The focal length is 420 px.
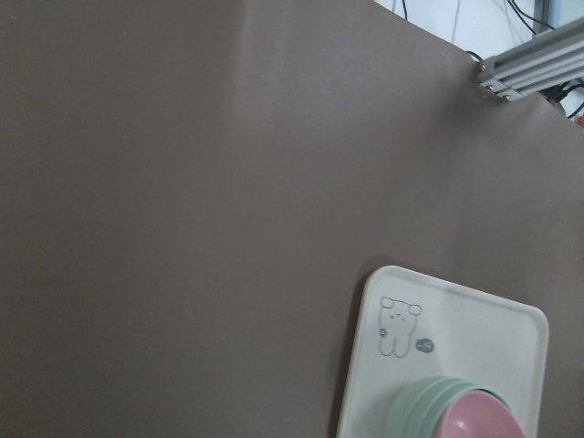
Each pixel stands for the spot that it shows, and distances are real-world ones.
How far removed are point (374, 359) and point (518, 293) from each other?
0.246 metres

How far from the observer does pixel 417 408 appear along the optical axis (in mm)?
408

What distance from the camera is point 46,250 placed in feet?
1.114

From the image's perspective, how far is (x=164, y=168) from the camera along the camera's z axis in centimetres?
38.1

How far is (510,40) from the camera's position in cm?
75.3

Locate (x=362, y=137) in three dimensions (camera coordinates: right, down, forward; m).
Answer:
(0.079, -0.093, 0.473)

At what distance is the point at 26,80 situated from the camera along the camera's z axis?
0.337m

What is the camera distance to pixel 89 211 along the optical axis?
1.161 feet

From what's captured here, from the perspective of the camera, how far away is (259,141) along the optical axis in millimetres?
420

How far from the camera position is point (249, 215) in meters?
0.413

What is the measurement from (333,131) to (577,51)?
28.4 centimetres

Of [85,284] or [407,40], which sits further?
[407,40]

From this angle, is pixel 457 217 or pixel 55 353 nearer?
pixel 55 353

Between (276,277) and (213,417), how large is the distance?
141 mm

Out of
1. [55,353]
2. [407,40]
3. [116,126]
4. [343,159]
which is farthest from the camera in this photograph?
[407,40]

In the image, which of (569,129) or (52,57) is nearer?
(52,57)

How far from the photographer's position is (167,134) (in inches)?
15.07

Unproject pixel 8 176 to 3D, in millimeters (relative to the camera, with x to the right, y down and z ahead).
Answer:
(-222, -35, 330)

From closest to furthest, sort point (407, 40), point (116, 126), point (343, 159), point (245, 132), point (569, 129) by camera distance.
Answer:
point (116, 126), point (245, 132), point (343, 159), point (407, 40), point (569, 129)

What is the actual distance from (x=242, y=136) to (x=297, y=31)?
0.131 meters

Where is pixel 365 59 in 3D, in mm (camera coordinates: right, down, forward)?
(83, -182, 478)

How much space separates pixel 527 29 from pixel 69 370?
0.886m

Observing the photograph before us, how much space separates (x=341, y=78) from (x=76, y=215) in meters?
0.300
